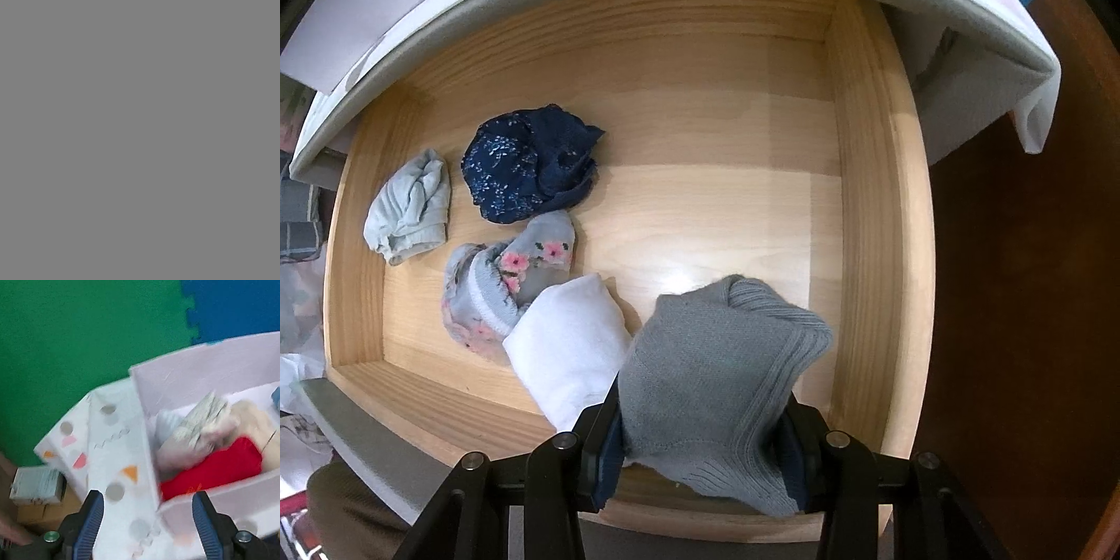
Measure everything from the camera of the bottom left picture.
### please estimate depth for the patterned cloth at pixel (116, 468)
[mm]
~329 mm

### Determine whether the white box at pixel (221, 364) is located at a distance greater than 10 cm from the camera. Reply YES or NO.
YES

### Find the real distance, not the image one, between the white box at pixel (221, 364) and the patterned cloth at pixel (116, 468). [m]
~0.240 m

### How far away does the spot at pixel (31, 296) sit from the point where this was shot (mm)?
~349 mm

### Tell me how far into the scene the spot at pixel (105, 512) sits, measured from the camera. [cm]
~28.4 cm

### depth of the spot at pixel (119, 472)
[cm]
~32.4 cm

